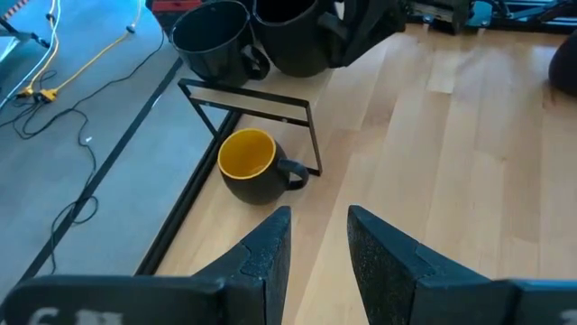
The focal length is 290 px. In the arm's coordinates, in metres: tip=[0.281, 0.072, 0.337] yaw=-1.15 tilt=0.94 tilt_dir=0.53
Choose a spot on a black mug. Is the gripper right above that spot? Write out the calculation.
Black mug: pixel (211, 34)
Going straight down, the gripper lands at: (339, 318)
Offset right in the picture ≈ -0.142 m
Offset up in the picture ≈ 0.335 m
Picture right, in the arm's axes = (cos(yaw), sin(yaw)) = (cos(-1.15), sin(-1.15)) = (0.408, -0.913)
Picture up, in the arm's axes = (-sin(yaw), cos(yaw)) = (0.913, 0.408)
Move = offset right · picture right + offset up · picture up = -0.142 · (0.408, -0.913) + 0.335 · (0.913, 0.408) = (0.248, 0.266) m
New position = tip + move = (0.281, 0.072) + (0.248, 0.266) = (0.529, 0.338) m
Distance to move = √(0.248² + 0.266²) = 0.364 m
Lined up (within 0.02 m)? 0.364 ≥ 0.02, so no
